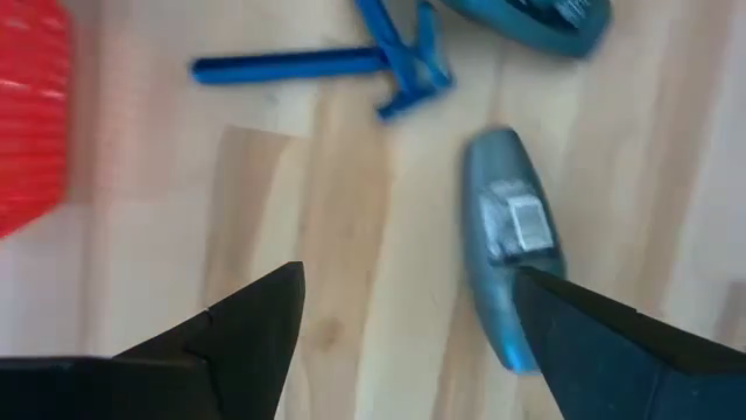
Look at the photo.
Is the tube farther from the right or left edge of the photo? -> left
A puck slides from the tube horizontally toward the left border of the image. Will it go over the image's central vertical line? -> yes
